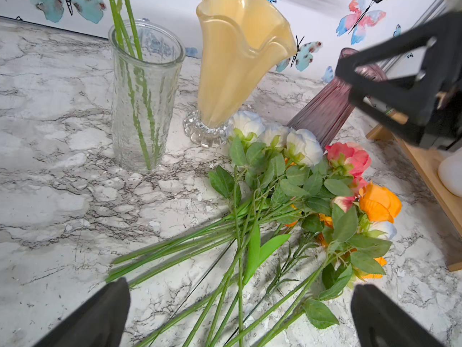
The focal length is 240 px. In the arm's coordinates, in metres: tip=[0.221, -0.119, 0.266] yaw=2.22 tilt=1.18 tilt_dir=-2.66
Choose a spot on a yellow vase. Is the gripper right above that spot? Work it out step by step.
Yellow vase: pixel (237, 64)
Where the gripper would land: (156, 342)
Gap right in the image ≈ 0.024 m
Gap up in the image ≈ 0.263 m
Image right, in the arm's axes = (cos(yaw), sin(yaw)) = (cos(2.22), sin(2.22)) = (-0.605, 0.797)
Image up, in the arm's axes = (-sin(yaw), cos(yaw)) = (-0.797, -0.605)
Move = gap right × image right + gap up × image up = 0.024 × (-0.605, 0.797) + 0.263 × (-0.797, -0.605) = (-0.224, -0.140) m
New position = tip + move = (0.221, -0.119) + (-0.224, -0.140) = (-0.003, -0.259) m
Length of the move = √((-0.224)² + (-0.140)²) = 0.264 m
Lined up (within 0.02 m)? 0.264 ≥ 0.02, so no
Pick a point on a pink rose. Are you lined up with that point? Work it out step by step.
Pink rose: pixel (347, 155)
Where the gripper would land: (156, 342)
Gap right in the image ≈ 0.287 m
Gap up in the image ≈ 0.271 m
Image right, in the arm's axes = (cos(yaw), sin(yaw)) = (cos(2.22), sin(2.22)) = (-0.605, 0.797)
Image up, in the arm's axes = (-sin(yaw), cos(yaw)) = (-0.797, -0.605)
Move = gap right × image right + gap up × image up = 0.287 × (-0.605, 0.797) + 0.271 × (-0.797, -0.605) = (-0.390, 0.065) m
New position = tip + move = (0.221, -0.119) + (-0.390, 0.065) = (-0.169, -0.054) m
Length of the move = √((-0.390)² + 0.065²) = 0.395 m
Lined up (within 0.02 m)? 0.395 ≥ 0.02, so no
